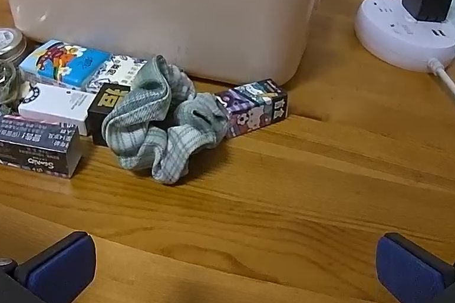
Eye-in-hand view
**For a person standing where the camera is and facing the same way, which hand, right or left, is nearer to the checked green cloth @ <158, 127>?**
left

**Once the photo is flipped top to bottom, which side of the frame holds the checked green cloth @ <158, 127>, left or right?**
left

